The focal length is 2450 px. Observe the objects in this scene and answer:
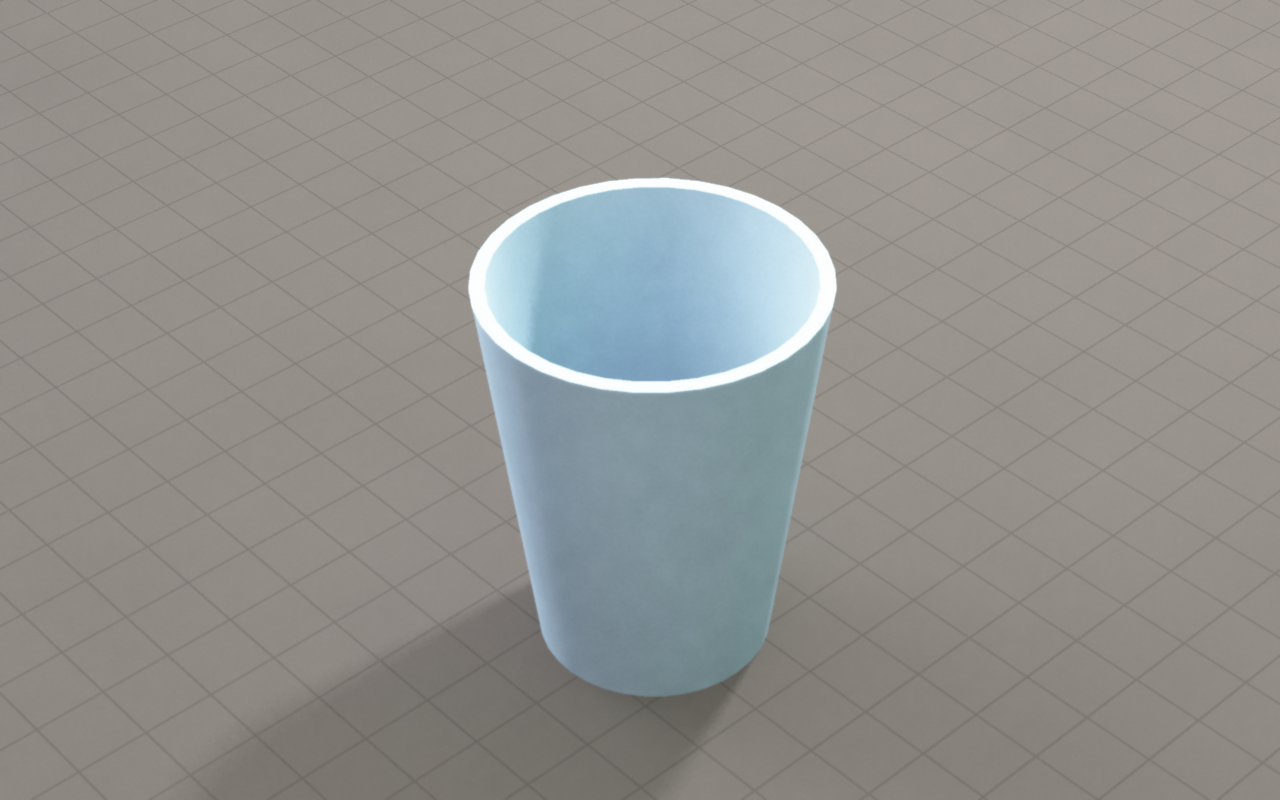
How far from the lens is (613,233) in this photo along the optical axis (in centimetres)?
52.1

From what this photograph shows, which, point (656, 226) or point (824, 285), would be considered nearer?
point (824, 285)

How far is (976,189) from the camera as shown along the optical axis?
0.681m

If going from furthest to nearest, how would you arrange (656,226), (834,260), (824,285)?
(834,260), (656,226), (824,285)

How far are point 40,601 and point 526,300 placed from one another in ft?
0.444

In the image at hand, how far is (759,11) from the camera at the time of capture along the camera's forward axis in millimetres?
760

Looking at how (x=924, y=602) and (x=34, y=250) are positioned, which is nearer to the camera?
(x=924, y=602)

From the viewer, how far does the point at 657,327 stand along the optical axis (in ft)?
1.753

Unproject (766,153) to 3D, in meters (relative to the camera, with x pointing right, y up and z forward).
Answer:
(0.036, 0.070, 0.696)

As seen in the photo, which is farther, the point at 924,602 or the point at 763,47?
the point at 763,47

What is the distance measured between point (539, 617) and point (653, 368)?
6.0 cm

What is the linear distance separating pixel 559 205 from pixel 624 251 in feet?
0.066

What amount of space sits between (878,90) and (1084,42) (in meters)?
0.070

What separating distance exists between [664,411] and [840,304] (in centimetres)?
18.2

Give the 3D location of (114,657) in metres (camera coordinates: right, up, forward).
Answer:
(-0.116, -0.057, 0.538)

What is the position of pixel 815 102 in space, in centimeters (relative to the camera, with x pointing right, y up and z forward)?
(5.1, 8.7, 71.8)

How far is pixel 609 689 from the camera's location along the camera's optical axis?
20.82 inches

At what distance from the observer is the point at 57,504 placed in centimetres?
57.9

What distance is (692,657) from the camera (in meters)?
0.520

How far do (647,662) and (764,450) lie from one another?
0.062m

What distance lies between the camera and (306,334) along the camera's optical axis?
0.631 metres

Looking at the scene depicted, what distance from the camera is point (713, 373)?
0.537 metres

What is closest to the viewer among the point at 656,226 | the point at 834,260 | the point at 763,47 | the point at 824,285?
the point at 824,285
